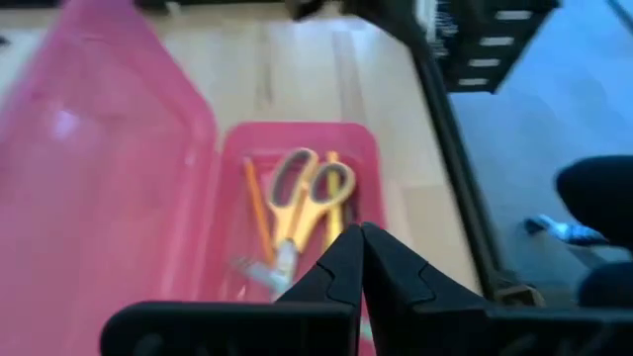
Determine the distance from pixel (242, 133) to the orange pencil at (257, 209). (Unit: millimeters) Answer in JSON.
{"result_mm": 70}

The orange pencil at (257, 209) or pixel (556, 58): which one is nearer the camera? Answer in JSON.
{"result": "orange pencil at (257, 209)"}

What distance separates pixel (242, 133) from the camera? (Unit: millimeters) Answer in JSON.
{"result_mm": 290}

Pixel (305, 137) — depth? (Unit: millimeters) Answer in JSON.
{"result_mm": 308}

distance camera pixel (263, 264)
(Unit: millimeters) Answer in JSON.
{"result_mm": 268}

Estimate how far from the lens pixel (555, 257) is. (Unit: millimeters) Answer in JSON.
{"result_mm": 1139}

What's the distance to pixel (570, 130) from the camera position? (Unit: millimeters) Answer in JSON.
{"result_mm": 1435}

Is pixel (151, 267) at less than 400 mm from the camera? Answer in JSON.
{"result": true}

